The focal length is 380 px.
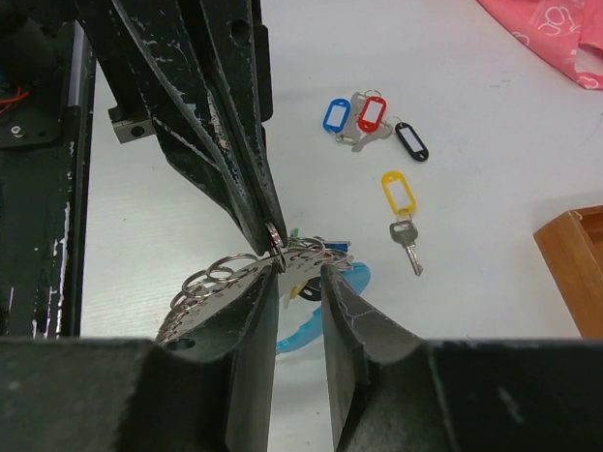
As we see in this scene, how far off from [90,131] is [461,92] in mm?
398

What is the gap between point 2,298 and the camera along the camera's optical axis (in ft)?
0.984

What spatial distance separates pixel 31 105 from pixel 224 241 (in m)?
0.244

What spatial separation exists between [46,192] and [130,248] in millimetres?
100

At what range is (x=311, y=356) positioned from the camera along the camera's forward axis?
0.961 ft

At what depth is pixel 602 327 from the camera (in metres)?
0.287

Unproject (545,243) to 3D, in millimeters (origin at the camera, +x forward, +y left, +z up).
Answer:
(334, -218, -16)

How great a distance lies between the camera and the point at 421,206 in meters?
0.356

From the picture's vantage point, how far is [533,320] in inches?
12.30

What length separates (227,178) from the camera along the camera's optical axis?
13.8 cm

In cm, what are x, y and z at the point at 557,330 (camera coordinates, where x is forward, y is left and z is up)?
(31.0, -21.4, -8.7)

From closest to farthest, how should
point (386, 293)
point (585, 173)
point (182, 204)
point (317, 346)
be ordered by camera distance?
1. point (317, 346)
2. point (386, 293)
3. point (182, 204)
4. point (585, 173)

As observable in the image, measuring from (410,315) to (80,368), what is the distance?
0.305 metres

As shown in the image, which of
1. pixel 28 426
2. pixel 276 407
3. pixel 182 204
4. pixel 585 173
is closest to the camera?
pixel 28 426

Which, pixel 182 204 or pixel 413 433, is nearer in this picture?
pixel 413 433

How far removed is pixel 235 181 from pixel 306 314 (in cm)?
19.2

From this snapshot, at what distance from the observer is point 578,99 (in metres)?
0.428

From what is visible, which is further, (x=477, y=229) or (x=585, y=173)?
(x=585, y=173)

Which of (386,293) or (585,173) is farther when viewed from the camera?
(585,173)

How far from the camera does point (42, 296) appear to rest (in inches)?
11.93

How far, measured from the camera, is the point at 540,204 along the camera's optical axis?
1.191ft

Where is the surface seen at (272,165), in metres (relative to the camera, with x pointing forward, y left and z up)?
(0.369, 0.028, 0.059)

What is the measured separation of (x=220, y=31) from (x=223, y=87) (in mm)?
19
